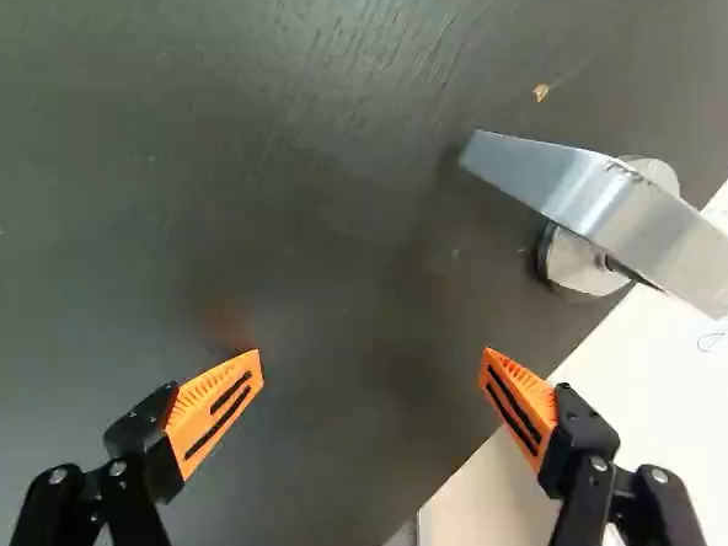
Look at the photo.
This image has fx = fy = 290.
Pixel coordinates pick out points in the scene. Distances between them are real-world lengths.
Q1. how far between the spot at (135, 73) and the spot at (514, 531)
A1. 1.002 meters

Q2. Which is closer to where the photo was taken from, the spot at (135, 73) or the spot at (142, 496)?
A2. the spot at (142, 496)

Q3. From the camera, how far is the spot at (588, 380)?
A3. 0.598 meters

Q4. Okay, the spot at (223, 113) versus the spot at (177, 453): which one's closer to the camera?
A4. the spot at (177, 453)

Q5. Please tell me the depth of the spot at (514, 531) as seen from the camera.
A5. 0.660 meters

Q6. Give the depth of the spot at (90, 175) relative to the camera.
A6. 0.142 meters

